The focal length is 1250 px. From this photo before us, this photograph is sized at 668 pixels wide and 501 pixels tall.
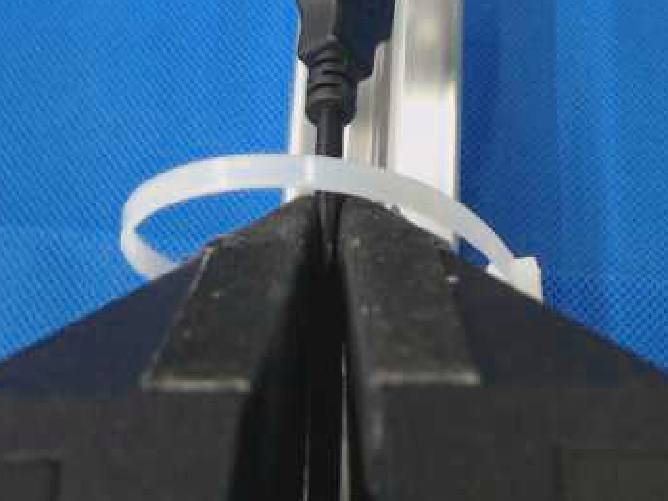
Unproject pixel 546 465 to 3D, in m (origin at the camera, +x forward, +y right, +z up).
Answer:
(0.073, 0.012, -0.012)

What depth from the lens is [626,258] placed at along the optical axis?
236 mm

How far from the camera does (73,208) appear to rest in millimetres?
239

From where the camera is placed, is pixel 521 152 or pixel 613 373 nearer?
pixel 613 373

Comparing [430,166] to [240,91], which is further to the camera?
[240,91]

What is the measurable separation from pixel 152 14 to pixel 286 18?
2.8cm

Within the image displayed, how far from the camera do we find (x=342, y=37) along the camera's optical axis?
163mm

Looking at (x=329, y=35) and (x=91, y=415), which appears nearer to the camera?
(x=91, y=415)

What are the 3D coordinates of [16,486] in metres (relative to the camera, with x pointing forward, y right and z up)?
(0.070, -0.018, -0.013)

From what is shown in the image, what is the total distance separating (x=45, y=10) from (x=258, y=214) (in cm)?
6.7

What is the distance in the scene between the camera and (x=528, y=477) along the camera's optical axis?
72mm

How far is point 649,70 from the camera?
0.836 feet

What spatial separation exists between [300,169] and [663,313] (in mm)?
96

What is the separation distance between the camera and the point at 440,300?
10.4 cm

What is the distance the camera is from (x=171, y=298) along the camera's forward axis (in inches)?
4.20

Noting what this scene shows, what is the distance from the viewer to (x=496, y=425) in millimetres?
77
